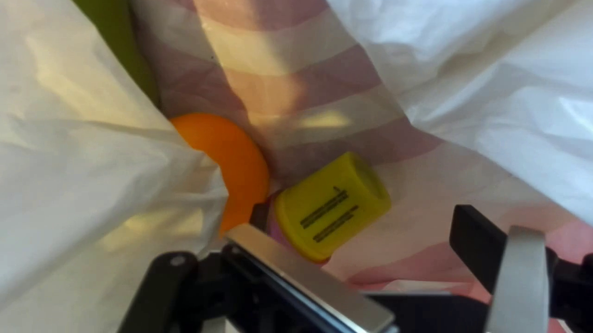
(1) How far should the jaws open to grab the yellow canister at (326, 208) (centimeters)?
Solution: 3.9 centimeters.
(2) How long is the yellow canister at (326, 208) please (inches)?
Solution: 2.4 inches.
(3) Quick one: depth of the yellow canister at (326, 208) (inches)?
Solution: 6.8 inches.
